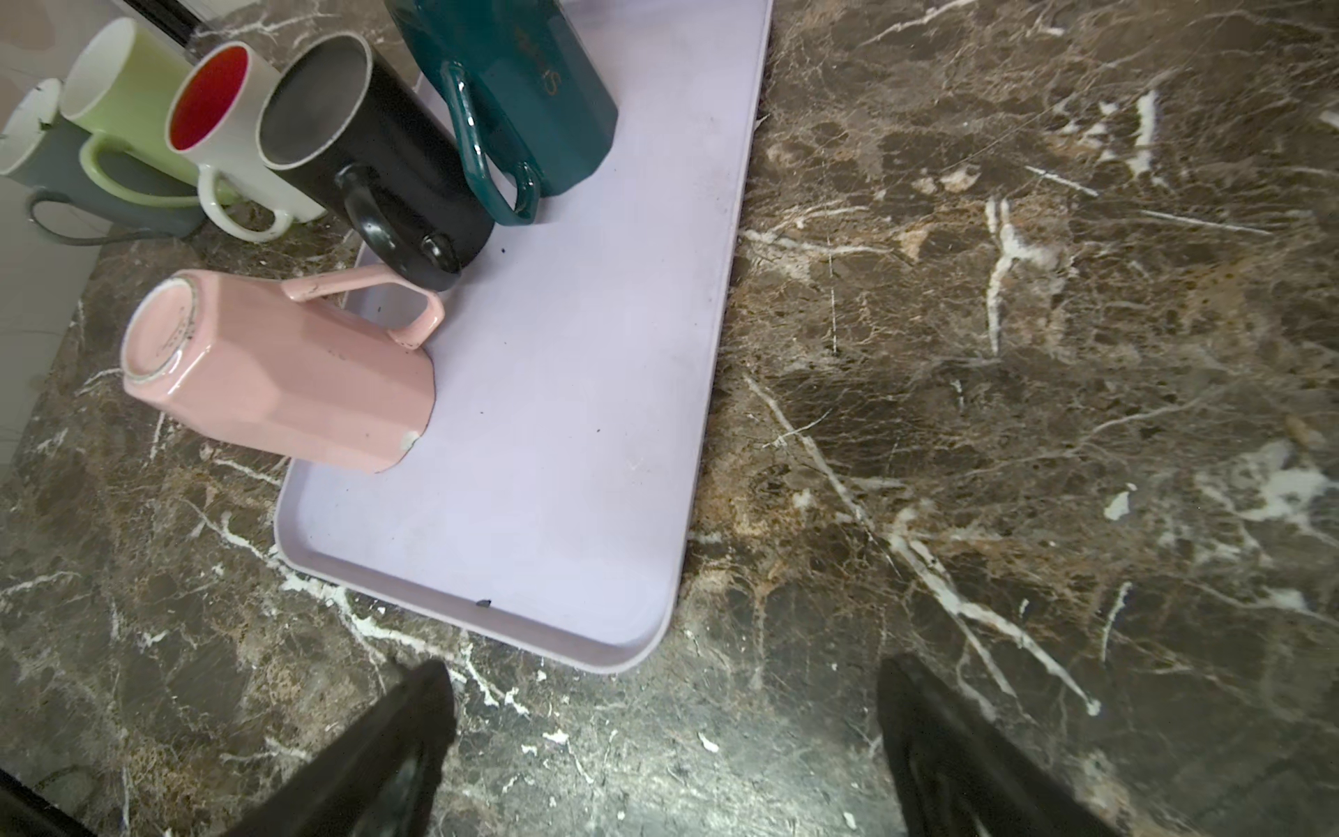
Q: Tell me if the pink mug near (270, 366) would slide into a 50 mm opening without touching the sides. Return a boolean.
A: false
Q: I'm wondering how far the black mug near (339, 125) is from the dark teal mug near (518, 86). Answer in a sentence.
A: The black mug near (339, 125) lies at a distance from the dark teal mug near (518, 86) of about 87 mm.
